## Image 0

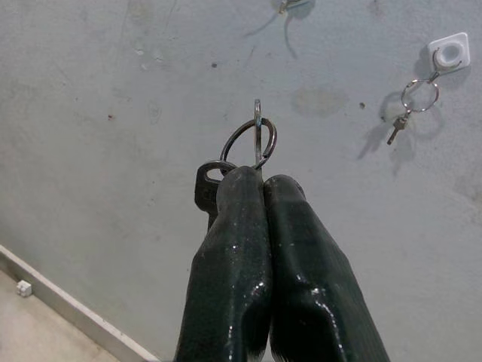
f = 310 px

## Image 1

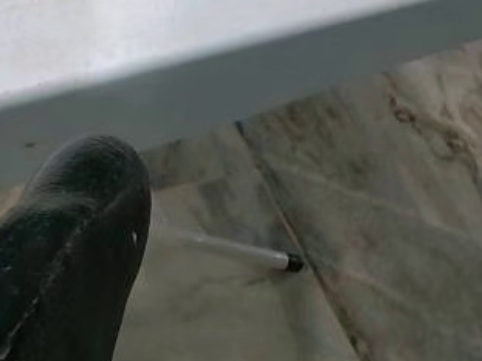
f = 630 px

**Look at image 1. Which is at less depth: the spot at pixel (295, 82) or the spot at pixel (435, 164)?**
Pretty sure it's the spot at pixel (295, 82).

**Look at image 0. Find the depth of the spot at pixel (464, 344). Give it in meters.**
I'd say 0.454 m.

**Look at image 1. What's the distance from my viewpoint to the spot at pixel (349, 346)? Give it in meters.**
That's 0.909 m.

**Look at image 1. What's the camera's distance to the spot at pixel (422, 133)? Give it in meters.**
I'd say 1.118 m.

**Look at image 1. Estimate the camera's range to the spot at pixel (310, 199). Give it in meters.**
Depth: 1.001 m.

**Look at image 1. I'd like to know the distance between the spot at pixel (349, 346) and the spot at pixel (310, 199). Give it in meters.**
Straight line: 0.233 m.

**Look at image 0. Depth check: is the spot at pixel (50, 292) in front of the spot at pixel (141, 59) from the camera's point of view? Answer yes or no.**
no

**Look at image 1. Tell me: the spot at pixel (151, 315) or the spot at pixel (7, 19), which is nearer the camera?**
The spot at pixel (7, 19), it seems.

